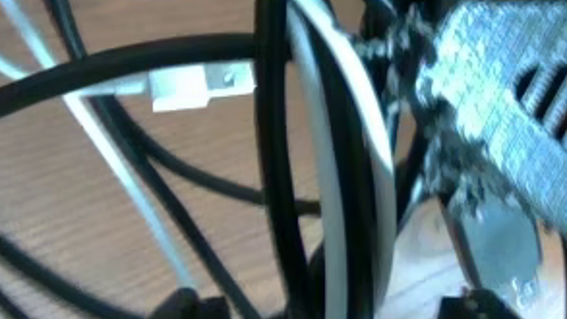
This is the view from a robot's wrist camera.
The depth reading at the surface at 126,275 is 30 cm.
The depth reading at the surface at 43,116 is 26 cm.
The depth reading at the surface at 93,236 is 29 cm.
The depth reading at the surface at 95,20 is 27 cm.
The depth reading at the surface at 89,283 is 29 cm.
